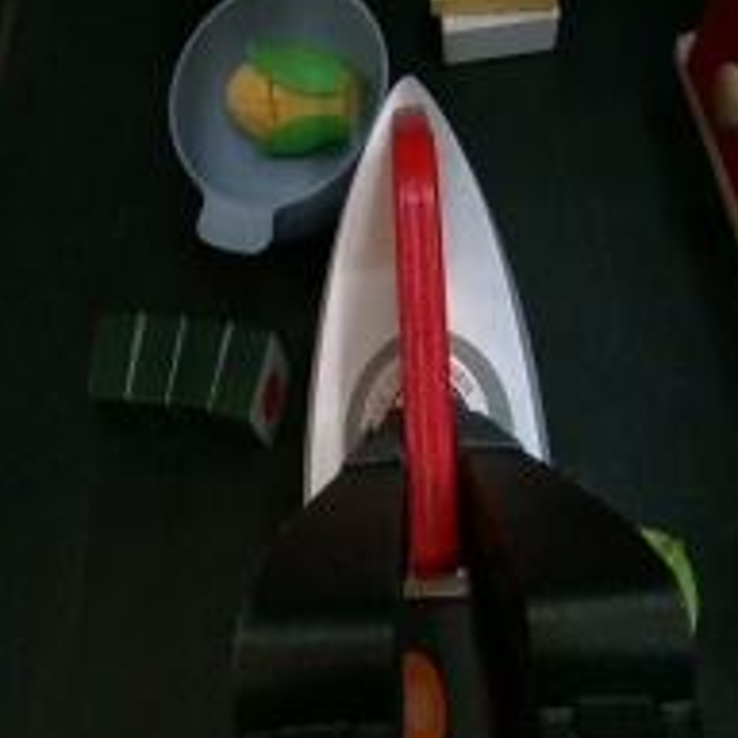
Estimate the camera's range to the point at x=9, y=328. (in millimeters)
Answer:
365 millimeters.
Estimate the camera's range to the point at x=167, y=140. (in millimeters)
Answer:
393 millimeters.
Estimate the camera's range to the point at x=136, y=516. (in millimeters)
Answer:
320 millimeters.
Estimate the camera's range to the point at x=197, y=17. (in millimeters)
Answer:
427 millimeters.
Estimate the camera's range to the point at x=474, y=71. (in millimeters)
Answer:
372 millimeters.
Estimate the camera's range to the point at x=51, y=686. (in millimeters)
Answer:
299 millimeters.
